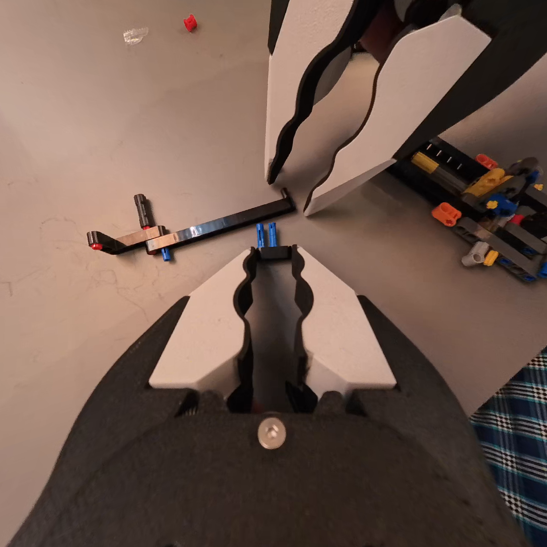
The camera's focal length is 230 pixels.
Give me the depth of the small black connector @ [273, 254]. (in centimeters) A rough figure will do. It's roughly 15 cm from the lens.
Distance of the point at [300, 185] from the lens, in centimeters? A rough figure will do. It's about 16 cm away.
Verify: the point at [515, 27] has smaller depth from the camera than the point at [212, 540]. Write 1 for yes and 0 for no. 0
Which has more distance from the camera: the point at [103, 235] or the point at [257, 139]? The point at [257, 139] is more distant.
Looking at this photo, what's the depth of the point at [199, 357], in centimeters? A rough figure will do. It's 7 cm away.
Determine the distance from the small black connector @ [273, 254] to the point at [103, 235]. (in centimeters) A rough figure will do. Around 10 cm.
